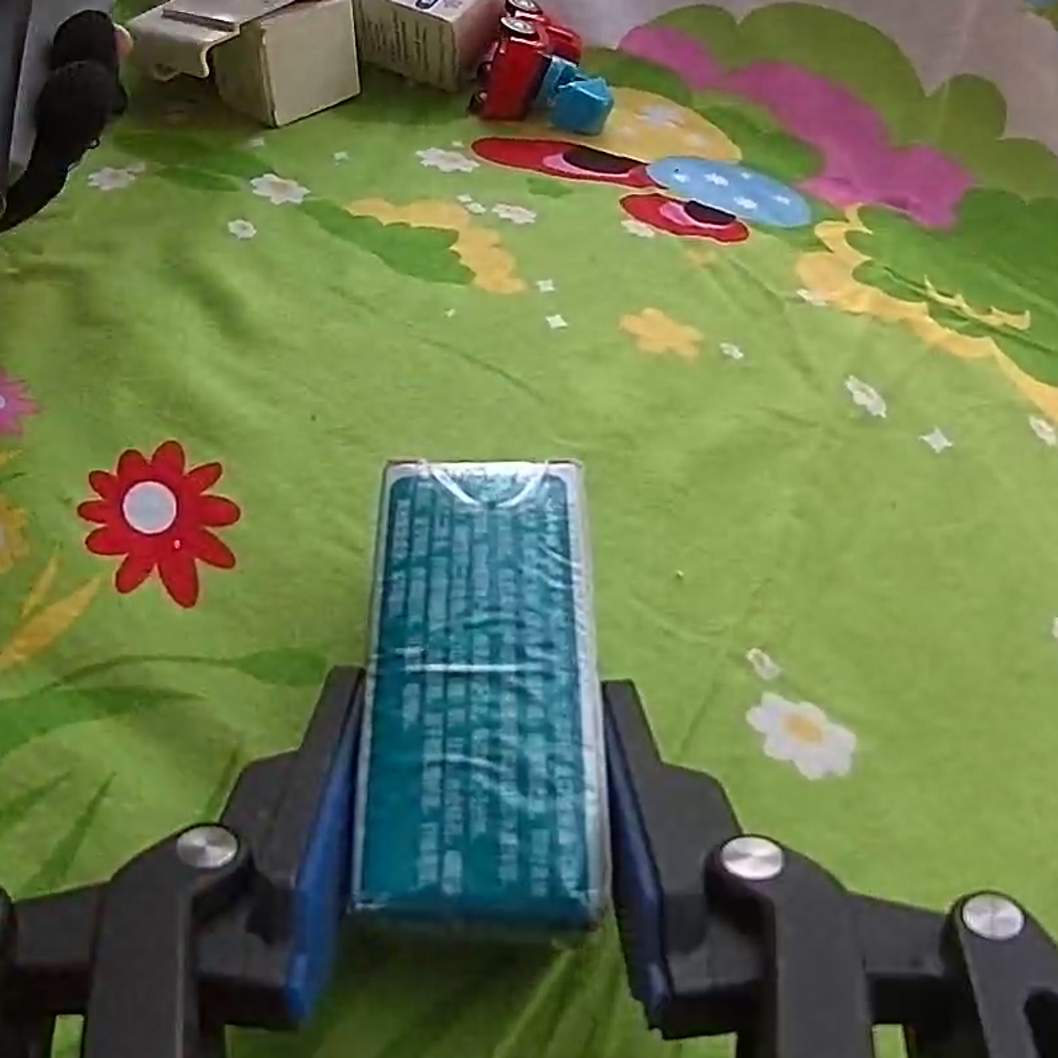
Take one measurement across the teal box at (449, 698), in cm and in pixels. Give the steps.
Real size ≈ 2.9 cm
Edge pixels: (365, 698), (598, 698)
Size in pixels = 598 − 365 = 233 px
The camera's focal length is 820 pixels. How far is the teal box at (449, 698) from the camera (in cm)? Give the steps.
Depth = focal length × real size / size in pixels = 820 × 2.9 / 233 = 10.2 cm
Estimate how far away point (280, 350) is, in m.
0.19
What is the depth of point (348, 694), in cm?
10.7
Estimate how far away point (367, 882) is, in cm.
8.6
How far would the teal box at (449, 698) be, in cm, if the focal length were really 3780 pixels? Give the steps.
Depth = focal length × real size / size in pixels = 3780 × 2.9 / 233 = 47.0 cm
